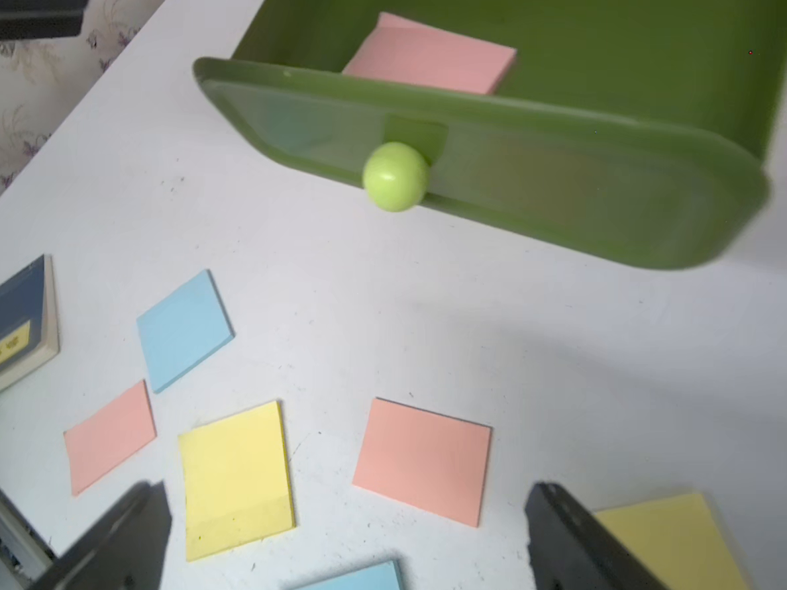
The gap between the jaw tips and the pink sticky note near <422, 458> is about 20.0 cm.
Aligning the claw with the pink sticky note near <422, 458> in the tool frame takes 5.2 cm right and 14.1 cm down.
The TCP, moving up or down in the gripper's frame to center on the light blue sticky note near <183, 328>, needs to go 13.8 cm down.
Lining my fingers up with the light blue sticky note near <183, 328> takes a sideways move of 13.4 cm left.
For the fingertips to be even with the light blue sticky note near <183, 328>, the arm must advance 25.3 cm.
